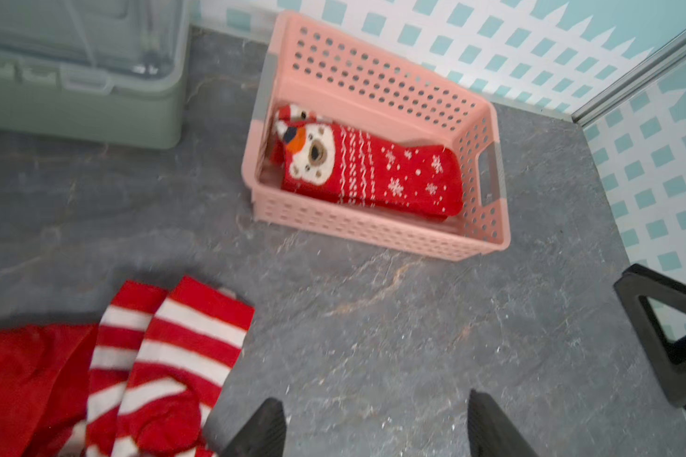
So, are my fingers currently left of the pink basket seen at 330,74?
no

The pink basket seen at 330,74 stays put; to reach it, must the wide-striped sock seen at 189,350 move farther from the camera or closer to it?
farther

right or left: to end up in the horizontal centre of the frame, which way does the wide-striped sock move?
right

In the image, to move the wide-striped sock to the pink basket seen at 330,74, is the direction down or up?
up

